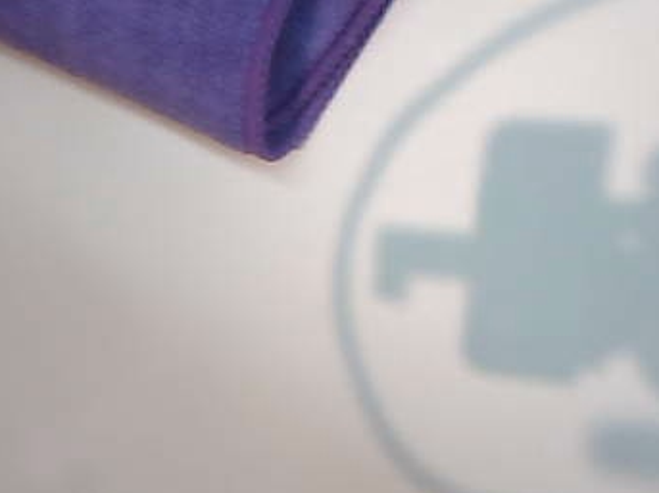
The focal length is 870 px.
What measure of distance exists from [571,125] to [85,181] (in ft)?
0.47

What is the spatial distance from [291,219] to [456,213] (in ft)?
0.15

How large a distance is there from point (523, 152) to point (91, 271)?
13.5 cm

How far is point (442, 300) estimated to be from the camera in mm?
236

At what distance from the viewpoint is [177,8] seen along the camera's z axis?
0.755 ft

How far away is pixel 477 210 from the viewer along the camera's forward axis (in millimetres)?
227

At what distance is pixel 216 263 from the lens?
256 mm

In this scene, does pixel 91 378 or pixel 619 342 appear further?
pixel 91 378

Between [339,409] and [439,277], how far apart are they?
50 mm

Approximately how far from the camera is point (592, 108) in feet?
0.69

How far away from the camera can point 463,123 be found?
0.732ft

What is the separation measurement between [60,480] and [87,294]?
0.06m

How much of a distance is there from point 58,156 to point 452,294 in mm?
125

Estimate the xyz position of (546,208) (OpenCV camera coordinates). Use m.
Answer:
(0.056, -0.010, 0.221)

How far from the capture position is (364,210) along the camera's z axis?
0.779ft

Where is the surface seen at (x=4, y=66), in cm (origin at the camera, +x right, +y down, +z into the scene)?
(-9.7, -5.4, 26.6)

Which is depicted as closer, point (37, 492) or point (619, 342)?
point (619, 342)

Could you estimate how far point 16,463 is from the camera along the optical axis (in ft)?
0.96

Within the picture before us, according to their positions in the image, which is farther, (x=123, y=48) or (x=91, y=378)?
(x=91, y=378)

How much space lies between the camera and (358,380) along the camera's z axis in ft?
0.82

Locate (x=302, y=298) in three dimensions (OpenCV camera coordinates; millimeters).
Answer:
(-8, 15, 250)
